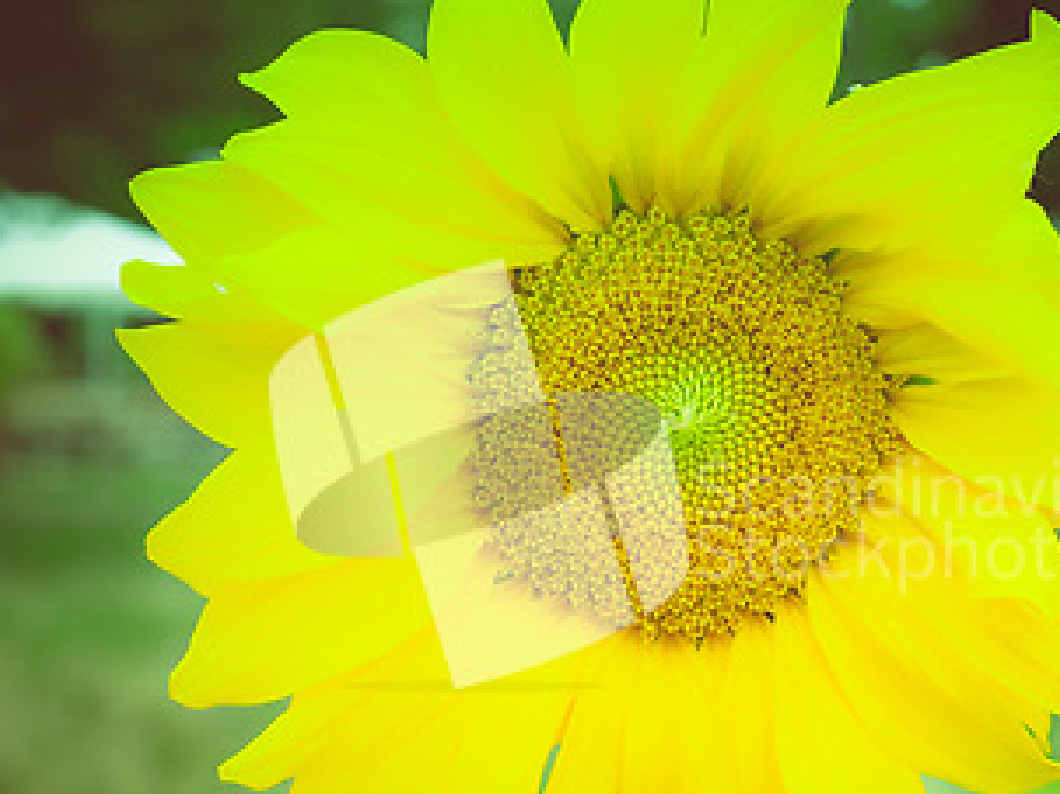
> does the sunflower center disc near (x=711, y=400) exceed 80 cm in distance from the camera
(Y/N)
N
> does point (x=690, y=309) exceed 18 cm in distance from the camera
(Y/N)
Y
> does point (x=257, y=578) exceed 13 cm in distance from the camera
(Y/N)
Y
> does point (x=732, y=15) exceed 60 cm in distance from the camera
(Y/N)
N
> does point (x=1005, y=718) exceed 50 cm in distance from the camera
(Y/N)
N
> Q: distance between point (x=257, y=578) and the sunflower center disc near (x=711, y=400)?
3.7 in
